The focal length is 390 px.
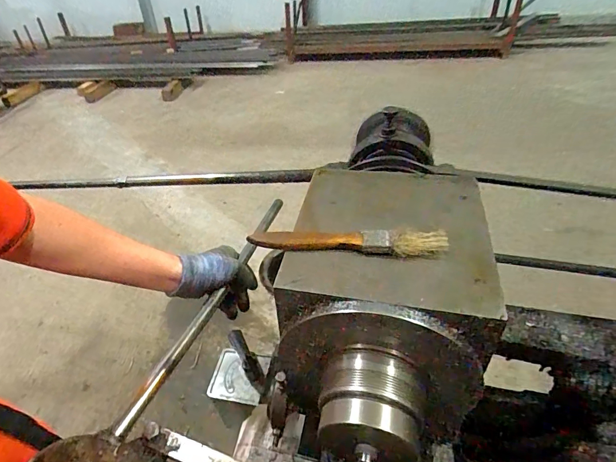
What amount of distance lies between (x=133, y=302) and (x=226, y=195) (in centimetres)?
80.8

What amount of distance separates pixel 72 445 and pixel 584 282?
561 millimetres

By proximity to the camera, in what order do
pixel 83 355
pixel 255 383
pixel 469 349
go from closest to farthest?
pixel 469 349
pixel 255 383
pixel 83 355

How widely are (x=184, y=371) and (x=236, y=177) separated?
991 mm

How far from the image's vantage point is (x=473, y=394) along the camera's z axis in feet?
0.93

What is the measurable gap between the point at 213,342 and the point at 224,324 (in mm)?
97

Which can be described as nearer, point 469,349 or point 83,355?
point 469,349

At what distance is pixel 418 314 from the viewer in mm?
262

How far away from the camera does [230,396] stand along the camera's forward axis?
58.3 cm

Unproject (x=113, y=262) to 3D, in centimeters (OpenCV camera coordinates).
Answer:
(-22.1, 3.6, 41.6)

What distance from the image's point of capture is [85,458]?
307 millimetres

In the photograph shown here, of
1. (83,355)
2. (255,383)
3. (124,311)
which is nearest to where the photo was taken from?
(255,383)

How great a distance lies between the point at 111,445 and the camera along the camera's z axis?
0.32 metres

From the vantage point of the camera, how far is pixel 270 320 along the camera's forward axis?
1538mm

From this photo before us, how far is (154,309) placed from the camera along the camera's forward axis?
1563 mm

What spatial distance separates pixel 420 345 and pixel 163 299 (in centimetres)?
151.0

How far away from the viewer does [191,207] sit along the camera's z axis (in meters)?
2.18

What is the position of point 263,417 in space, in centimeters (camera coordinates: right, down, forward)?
(-5.9, 24.2, 49.6)

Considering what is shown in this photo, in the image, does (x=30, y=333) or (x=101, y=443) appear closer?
(x=101, y=443)

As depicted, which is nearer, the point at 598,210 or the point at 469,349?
the point at 469,349

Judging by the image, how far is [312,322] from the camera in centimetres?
28.7

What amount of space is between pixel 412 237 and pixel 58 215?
350 mm

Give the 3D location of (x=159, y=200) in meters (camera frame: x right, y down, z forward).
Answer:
(-0.893, -0.179, 2.224)
